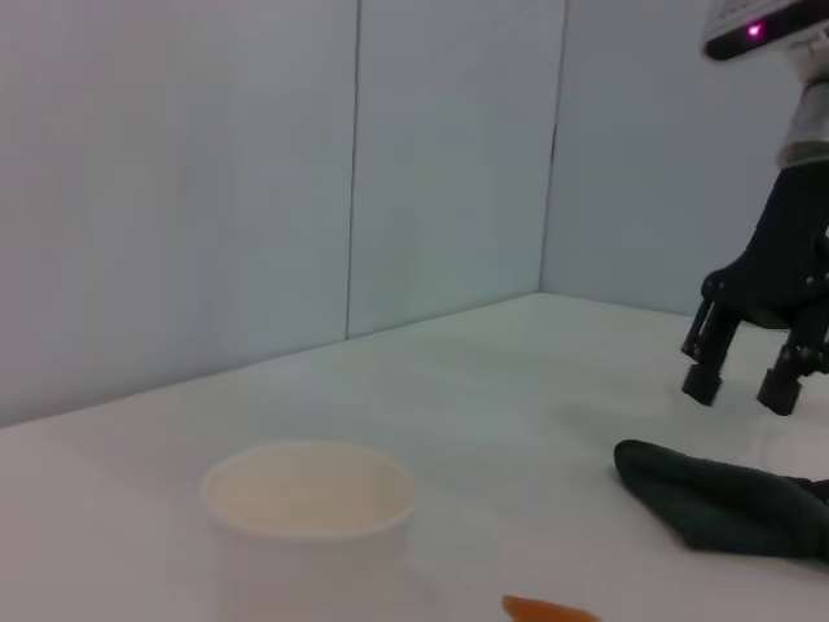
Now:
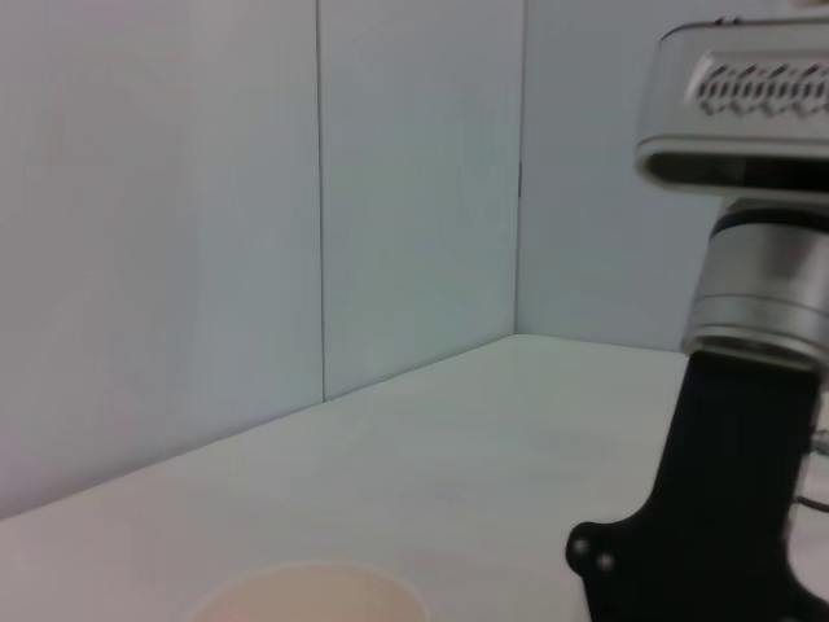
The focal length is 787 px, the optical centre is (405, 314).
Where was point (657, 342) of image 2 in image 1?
[678, 308]
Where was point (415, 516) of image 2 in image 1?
[424, 442]
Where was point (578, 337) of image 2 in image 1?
[601, 299]
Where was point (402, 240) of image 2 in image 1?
[432, 190]
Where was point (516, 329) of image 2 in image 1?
[540, 288]
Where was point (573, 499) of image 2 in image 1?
[576, 438]
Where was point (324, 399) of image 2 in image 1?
[347, 337]
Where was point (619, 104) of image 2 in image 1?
[658, 67]
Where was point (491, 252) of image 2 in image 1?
[520, 209]
